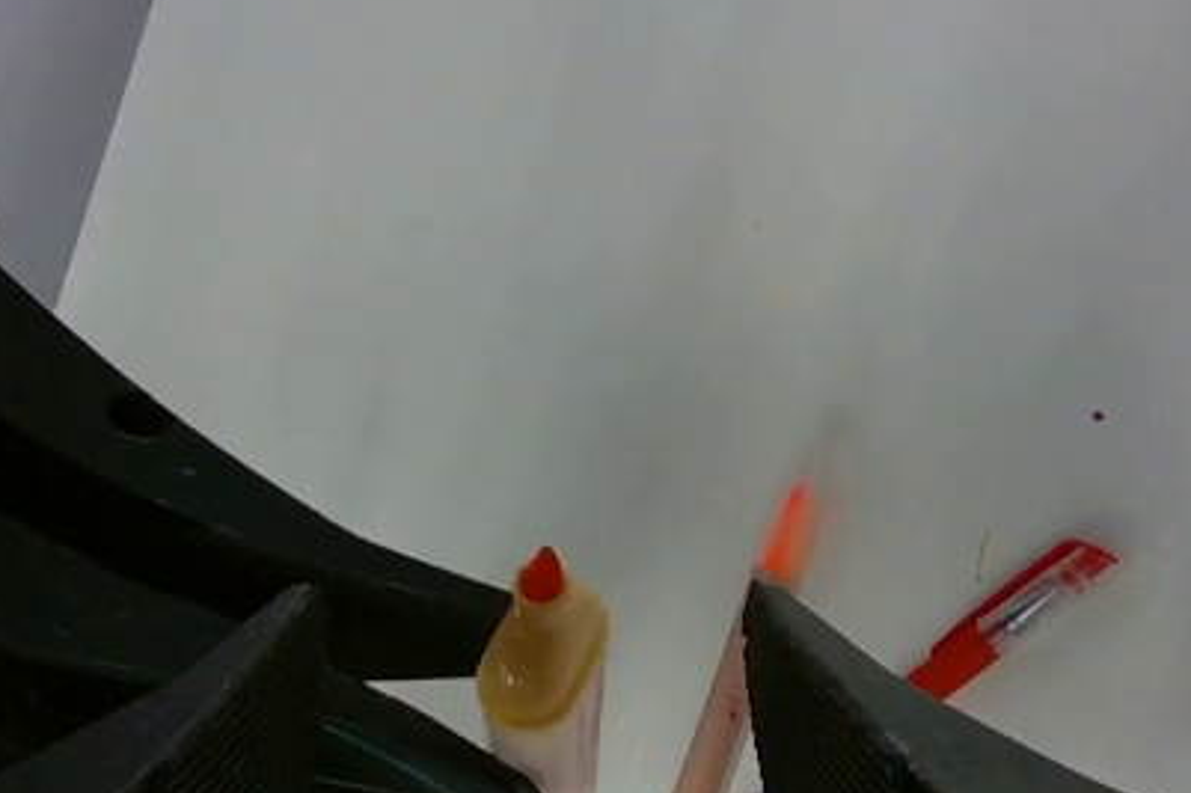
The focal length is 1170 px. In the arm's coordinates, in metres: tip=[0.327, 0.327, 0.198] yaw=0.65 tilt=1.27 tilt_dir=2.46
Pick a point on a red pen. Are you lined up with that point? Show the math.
Red pen: at (1023, 610)
Going straight down, the gripper lands at: (537, 617)
Offset right in the picture ≈ 0.012 m
Offset up in the picture ≈ 0.025 m
Picture right, in the arm's axes = (cos(yaw), sin(yaw)) = (cos(0.65), sin(0.65)) = (0.796, 0.605)
Picture up, in the arm's axes = (-sin(yaw), cos(yaw)) = (-0.605, 0.796)
Move = offset right · picture right + offset up · picture up = 0.012 · (0.796, 0.605) + 0.025 · (-0.605, 0.796) = (-0.006, 0.027) m
New position = tip + move = (0.327, 0.327) + (-0.006, 0.027) = (0.321, 0.354) m
Length of the move = √((-0.006)² + 0.027²) = 0.028 m
Lined up (within 0.02 m)? 0.028 ≥ 0.02, so no
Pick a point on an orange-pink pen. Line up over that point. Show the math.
Orange-pink pen: at (723, 723)
Going straight down, the gripper lands at: (537, 617)
Offset right in the picture ≈ -0.073 m, ignoring height (the point only appears right of the landing spot because of the viewpoint)
Offset up in the picture ≈ 0.003 m
Picture right, in the arm's axes = (cos(yaw), sin(yaw)) = (cos(0.65), sin(0.65)) = (0.796, 0.605)
Picture up, in the arm's axes = (-sin(yaw), cos(yaw)) = (-0.605, 0.796)
Move = offset right · picture right + offset up · picture up = -0.073 · (0.796, 0.605) + 0.003 · (-0.605, 0.796) = (-0.060, -0.042) m
New position = tip + move = (0.327, 0.327) + (-0.060, -0.042) = (0.267, 0.285) m
Length of the move = √((-0.060)² + (-0.042)²) = 0.073 m
Lined up already (within 0.02 m)? 0.073 ≥ 0.02, so no
